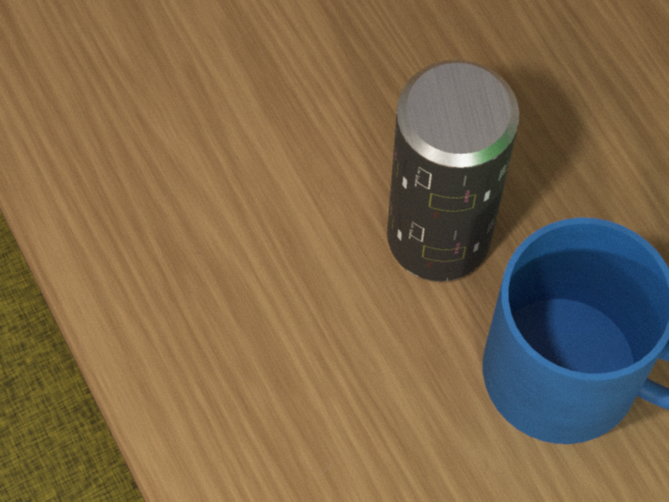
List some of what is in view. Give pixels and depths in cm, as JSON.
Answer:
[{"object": "can", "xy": [449, 167], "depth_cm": 67.0}]

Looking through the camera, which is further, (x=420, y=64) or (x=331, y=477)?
(x=420, y=64)

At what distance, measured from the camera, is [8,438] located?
1575mm

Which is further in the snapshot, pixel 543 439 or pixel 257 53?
pixel 257 53

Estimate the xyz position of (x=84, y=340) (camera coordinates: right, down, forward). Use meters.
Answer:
(-0.124, 0.044, 0.775)

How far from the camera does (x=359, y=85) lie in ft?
2.74

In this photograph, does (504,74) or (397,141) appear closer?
(397,141)

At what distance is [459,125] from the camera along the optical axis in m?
0.67

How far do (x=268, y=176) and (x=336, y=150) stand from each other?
0.04 m

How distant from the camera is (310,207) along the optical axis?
805mm

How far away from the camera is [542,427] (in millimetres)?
737

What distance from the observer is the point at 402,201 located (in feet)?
2.38

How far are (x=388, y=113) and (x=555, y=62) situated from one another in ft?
0.31

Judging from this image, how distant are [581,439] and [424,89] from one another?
192 mm

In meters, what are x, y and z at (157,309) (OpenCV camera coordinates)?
(-0.088, 0.029, 0.782)

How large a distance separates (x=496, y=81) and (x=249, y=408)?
20.3 cm

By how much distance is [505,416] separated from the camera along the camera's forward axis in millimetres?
756

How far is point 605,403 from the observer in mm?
703
